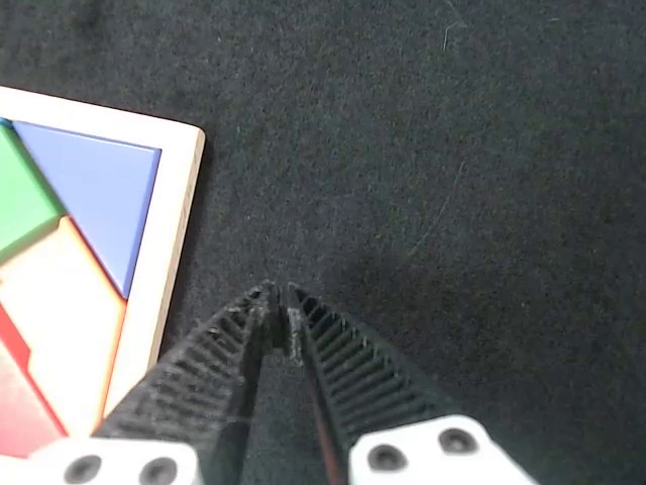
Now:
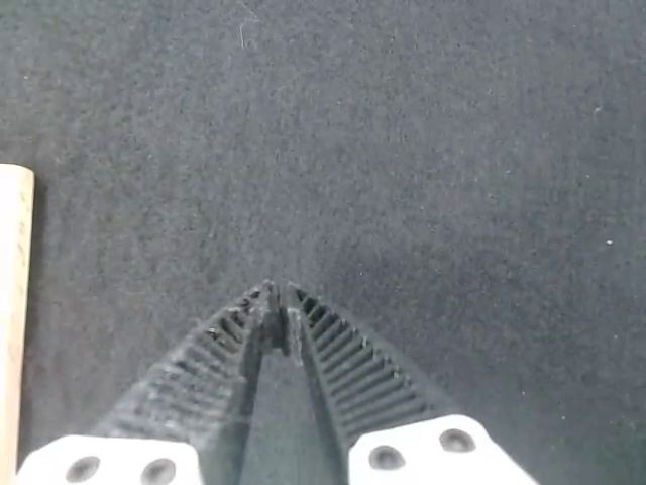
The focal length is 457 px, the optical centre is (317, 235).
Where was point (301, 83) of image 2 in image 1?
[496, 99]
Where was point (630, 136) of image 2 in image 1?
out of view
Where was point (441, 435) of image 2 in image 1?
on the gripper
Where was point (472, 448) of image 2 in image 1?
on the gripper
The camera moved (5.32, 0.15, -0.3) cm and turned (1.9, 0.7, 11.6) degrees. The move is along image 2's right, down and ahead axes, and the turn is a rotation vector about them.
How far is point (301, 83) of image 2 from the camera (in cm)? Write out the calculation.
Match in image 1: (496, 99)
Lens distortion: small
With the camera's turn undone = (496, 99) rotated by (-1.9, -0.7, -11.6) degrees = (459, 84)
Parallax in x = 459 - 301 = 158 px
Pixels from centre = 459 - 317 = 142 px
Depth = (focal length * move right - pixels from centre * move ahead) / parallax = (457 * 5.32 - 142 * (-0.3)) / 158 = (2431.24 - (-42.6)) / 158 = 2473.84 / 158 = 15.7 cm
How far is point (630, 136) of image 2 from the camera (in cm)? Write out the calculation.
Match in image 1: out of view, so can't triangulate
Depth by eye ≈ 15.7 cm
